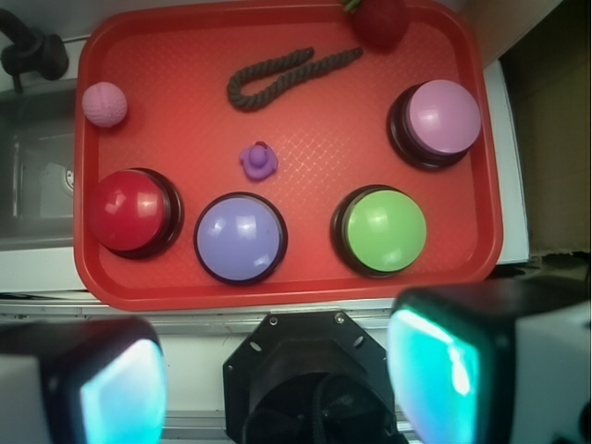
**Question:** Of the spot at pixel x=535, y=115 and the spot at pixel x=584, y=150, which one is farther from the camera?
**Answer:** the spot at pixel x=535, y=115

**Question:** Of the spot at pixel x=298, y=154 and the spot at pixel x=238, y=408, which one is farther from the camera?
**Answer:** the spot at pixel x=298, y=154

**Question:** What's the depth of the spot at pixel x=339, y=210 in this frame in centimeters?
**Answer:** 28.2 cm

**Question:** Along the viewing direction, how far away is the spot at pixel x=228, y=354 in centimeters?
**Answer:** 28.3 cm

